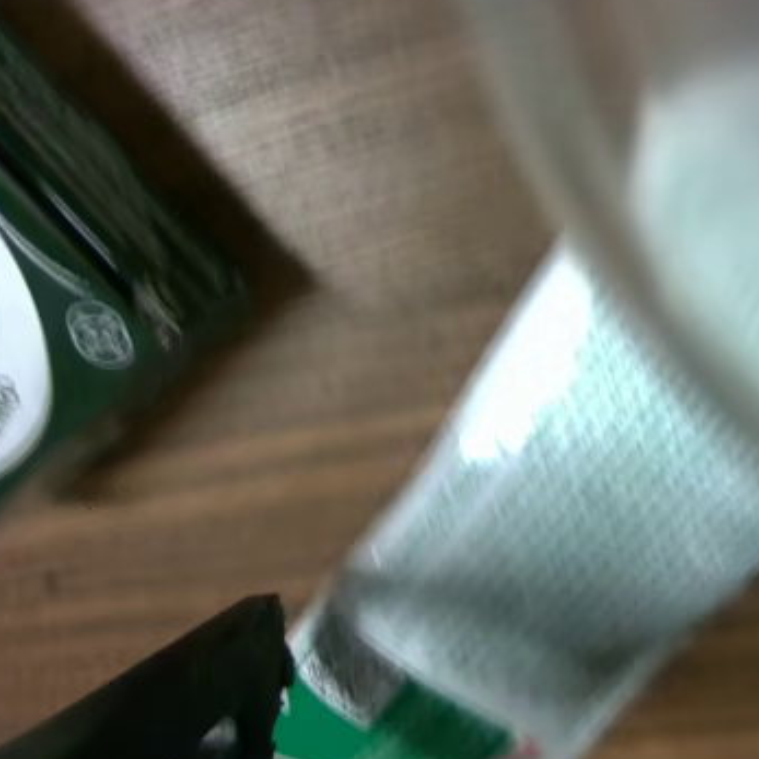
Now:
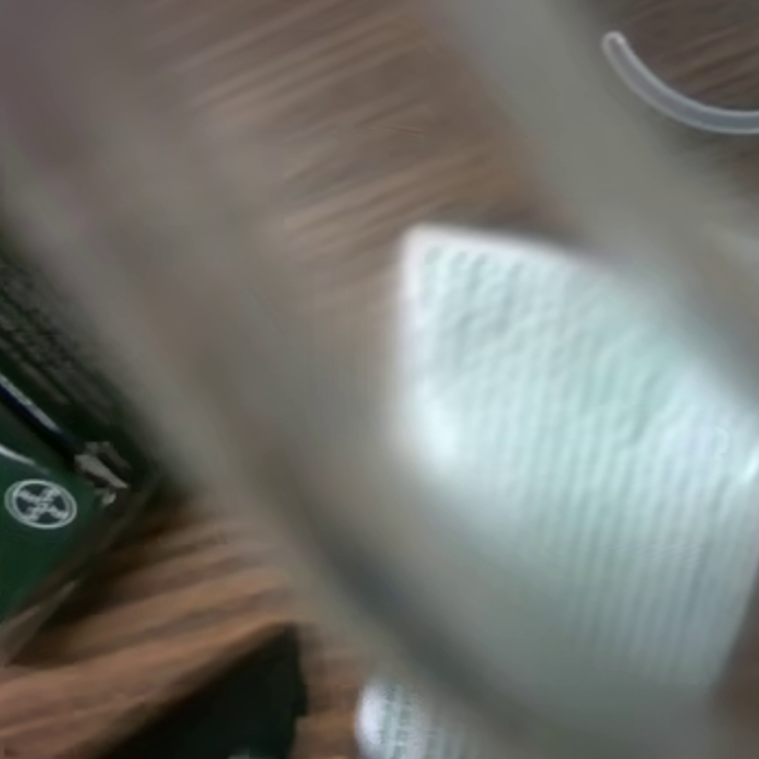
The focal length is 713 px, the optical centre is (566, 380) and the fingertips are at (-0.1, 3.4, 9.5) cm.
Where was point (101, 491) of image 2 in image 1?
[157, 332]
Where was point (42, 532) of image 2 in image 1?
[99, 366]
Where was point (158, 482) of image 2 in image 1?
[202, 334]
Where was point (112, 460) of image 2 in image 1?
[167, 303]
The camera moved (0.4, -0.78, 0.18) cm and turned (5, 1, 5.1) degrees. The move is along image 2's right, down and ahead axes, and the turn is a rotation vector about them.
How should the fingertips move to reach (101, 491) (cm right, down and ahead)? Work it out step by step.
Match in image 1: (157, 332)
Lens distortion: small
Without the rotation = (157, 332) rotated by (-5, -1, -5.1) degrees = (140, 432)
Parallax in y = 432 - 491 = -59 px
Pixels from centre = 432 - 380 = 52 px
Depth = (focal length × move down - pixels from centre × move ahead) / parallax = (713 × (-0.78) - 52 × 0.18) / (-59) = (-556.14 - 9.36) / (-59) = -565.5 / (-59) = 9.6 cm
Right of the camera = (x - centre x) × depth / focal length = (101 - 566) × 9.6 / 713 = -6.3 cm
Down from the camera = (y - centre y) × depth / focal length = (491 - 380) × 9.6 / 713 = 1.5 cm
From the fingertips = (right, down, depth) - fingertips = (-6.3, 1.5, 9.6) - (-0.1, 3.4, 9.5) = (-6.2, -1.9, 0.1) cm
Between the fingers? no
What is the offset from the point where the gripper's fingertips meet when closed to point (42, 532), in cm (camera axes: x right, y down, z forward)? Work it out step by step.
Match in image 1: (99, 366)
Lens distortion: small
Without the rotation = (99, 366) rotated by (-5, -1, -5.1) degrees = (82, 471)
Parallax in y = 471 - 532 = -61 px
Pixels from centre = 471 - 380 = 91 px
Depth = (focal length × move down - pixels from centre × move ahead) / parallax = (713 × (-0.78) - 91 × 0.18) / (-61) = (-556.14 - 16.38) / (-61) = -572.52 / (-61) = 9.4 cm
Right of the camera = (x - centre x) × depth / focal length = (42 - 566) × 9.4 / 713 = -6.9 cm
Down from the camera = (y - centre y) × depth / focal length = (532 - 380) × 9.4 / 713 = 2.0 cm
From the fingertips = (right, down, depth) - fingertips = (-6.9, 2.0, 9.4) - (-0.1, 3.4, 9.5) = (-6.8, -1.4, -0.1) cm
Between the fingers? no
